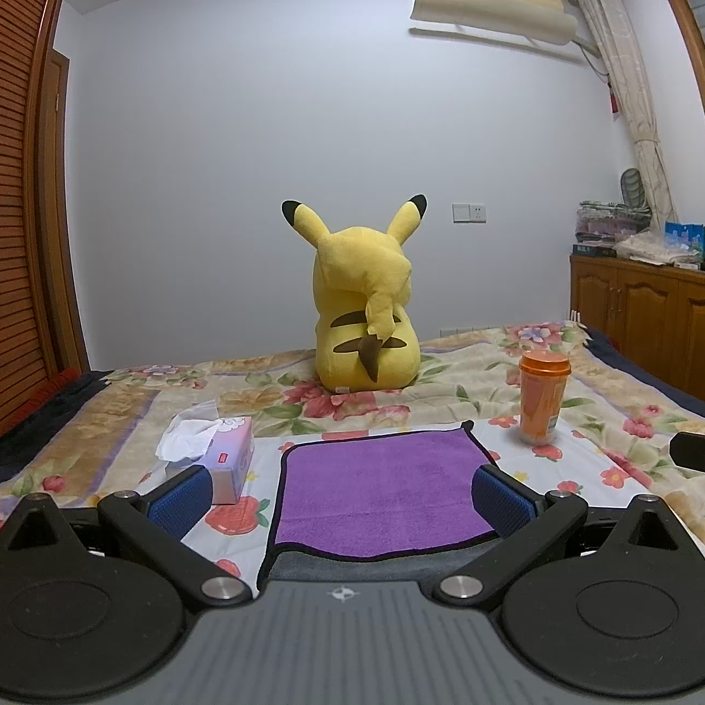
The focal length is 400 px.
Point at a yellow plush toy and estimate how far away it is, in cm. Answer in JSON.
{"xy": [366, 339], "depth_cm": 81.3}
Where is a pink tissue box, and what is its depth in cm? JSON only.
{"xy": [228, 456], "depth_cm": 48.6}
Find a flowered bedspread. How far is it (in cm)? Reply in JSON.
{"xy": [101, 454], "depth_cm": 60.6}
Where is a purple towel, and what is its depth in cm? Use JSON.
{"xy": [378, 495], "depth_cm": 48.0}
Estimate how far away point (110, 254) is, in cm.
166.9
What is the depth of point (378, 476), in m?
0.52
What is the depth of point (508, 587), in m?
0.06
